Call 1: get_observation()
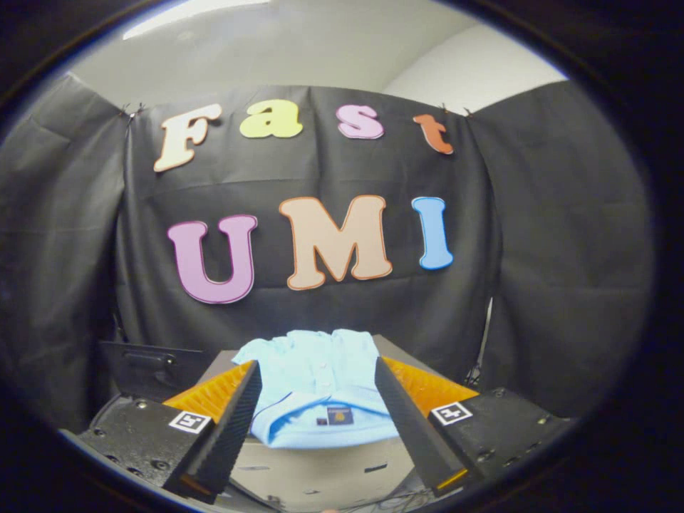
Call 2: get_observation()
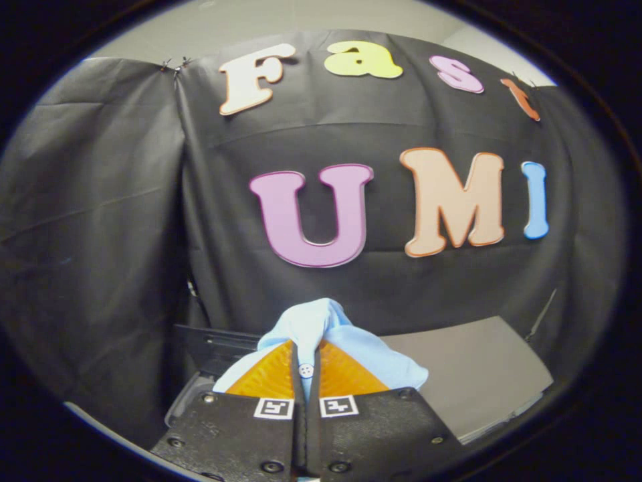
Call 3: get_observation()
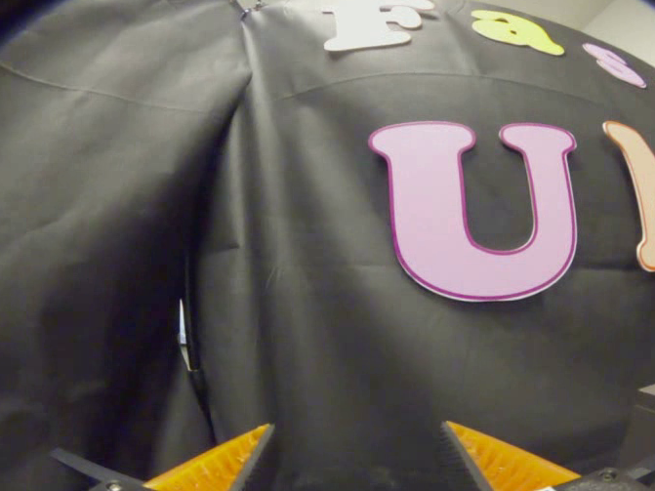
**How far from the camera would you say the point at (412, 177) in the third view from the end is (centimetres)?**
81.1

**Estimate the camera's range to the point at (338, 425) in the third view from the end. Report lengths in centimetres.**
17.7

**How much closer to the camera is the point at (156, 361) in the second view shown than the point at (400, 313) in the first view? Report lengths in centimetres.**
39.5

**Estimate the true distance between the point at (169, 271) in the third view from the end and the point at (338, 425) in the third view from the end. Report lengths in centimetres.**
73.1

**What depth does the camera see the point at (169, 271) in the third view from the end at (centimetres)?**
61.8

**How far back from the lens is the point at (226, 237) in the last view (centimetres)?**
38.5

